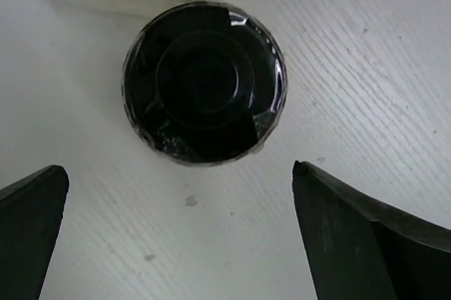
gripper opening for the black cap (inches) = 2.2
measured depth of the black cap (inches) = 4.8
